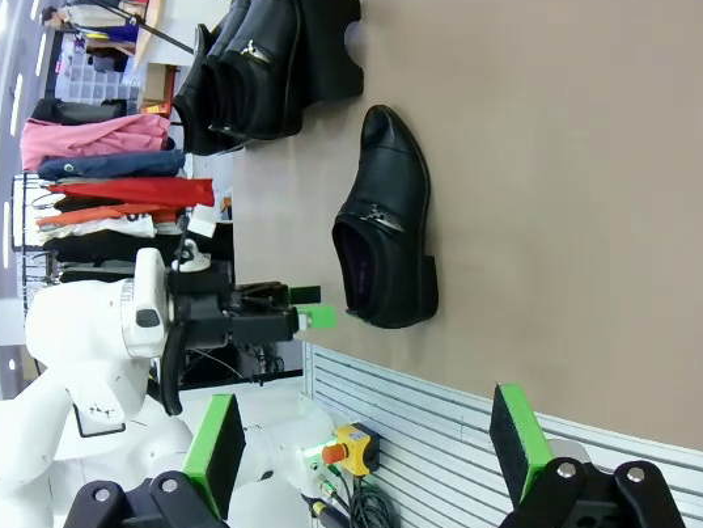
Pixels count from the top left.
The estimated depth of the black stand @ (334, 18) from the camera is 0.60 m.
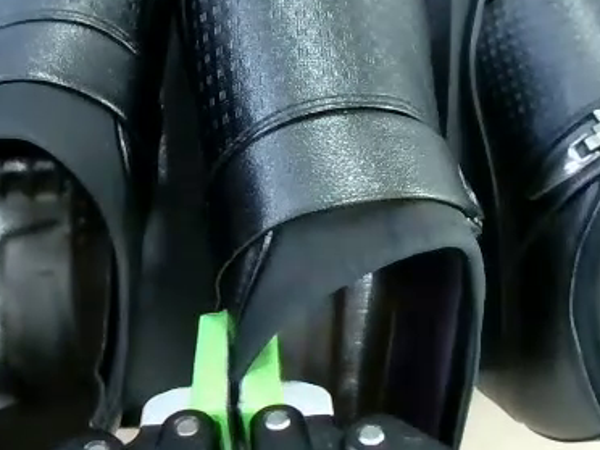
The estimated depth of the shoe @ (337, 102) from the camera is 0.13 m.
